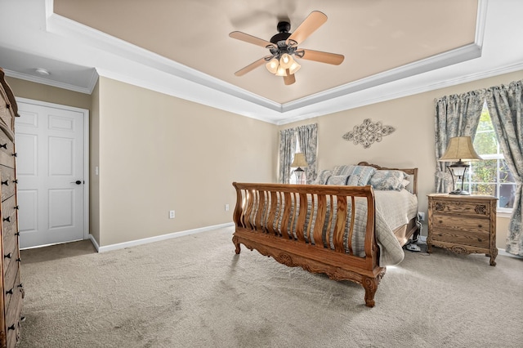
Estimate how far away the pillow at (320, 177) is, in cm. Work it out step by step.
Edge pixels: (310, 184), (332, 170)
True size ≈ 45.1 cm
Size in the image = √((332 - 310)² + (184 - 170)²) = 26 px
Focal length ≈ 230 px
Depth = focal length × true size / size in the image = 230 × 45.1 / 26 = 399.0 cm
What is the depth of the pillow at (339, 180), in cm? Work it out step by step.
Edge pixels: (327, 180), (347, 180)
True size ≈ 32.1 cm
Size in the image = 347 - 327 = 20 px
Depth = focal length × true size / size in the image = 230 × 32.1 / 20 = 369.1 cm
